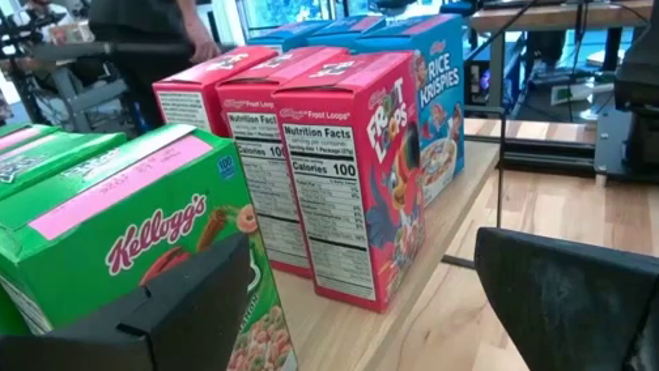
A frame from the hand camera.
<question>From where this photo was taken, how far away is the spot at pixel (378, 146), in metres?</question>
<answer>Approximately 0.202 metres.</answer>
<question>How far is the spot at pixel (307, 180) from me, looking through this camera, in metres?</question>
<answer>Looks like 0.212 metres.</answer>
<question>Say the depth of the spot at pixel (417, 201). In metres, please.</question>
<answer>It's about 0.264 metres away.</answer>
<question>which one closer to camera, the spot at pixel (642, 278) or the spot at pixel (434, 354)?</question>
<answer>The spot at pixel (642, 278) is nearer the lens.</answer>
